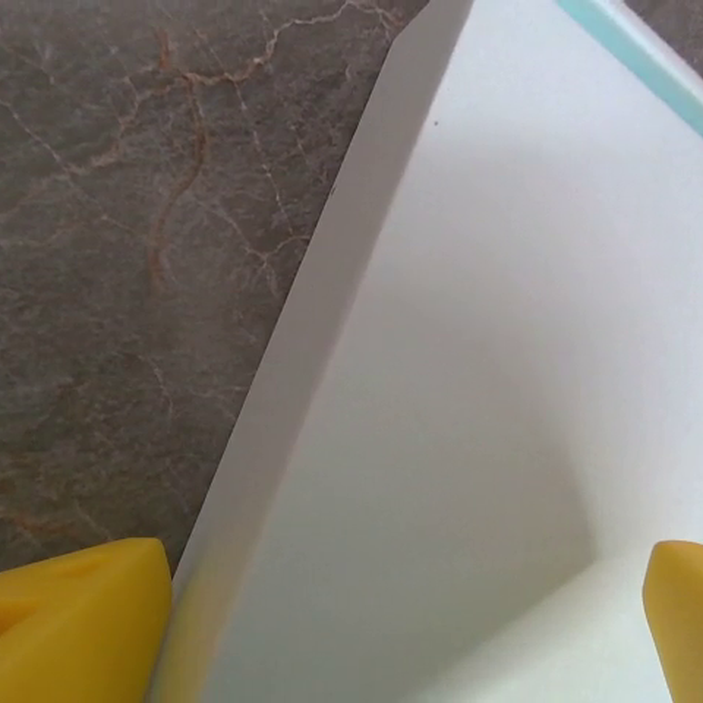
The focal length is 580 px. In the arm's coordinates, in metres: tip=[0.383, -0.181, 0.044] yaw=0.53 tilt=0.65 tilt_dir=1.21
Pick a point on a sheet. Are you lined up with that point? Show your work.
Sheet: at (552, 368)
Where the gripper would land if it went straight down: (405, 566)
Offset right in the image ≈ 0.024 m
Offset up in the image ≈ 0.031 m
Image right, in the arm's axes = (cos(yaw), sin(yaw)) = (cos(0.53), sin(0.53)) = (0.863, 0.506)
Image up, in the arm's axes = (-sin(yaw), cos(yaw)) = (-0.506, 0.863)
Move = offset right × image right + offset up × image up = 0.024 × (0.863, 0.506) + 0.031 × (-0.506, 0.863) = (0.005, 0.039) m
Goal = tip + move = (0.383, -0.181) + (0.005, 0.039) = (0.388, -0.142) m
Distance to move = √(0.005² + 0.039²) = 0.039 m
Lined up (within 0.02 m)? 0.039 ≥ 0.02, so no
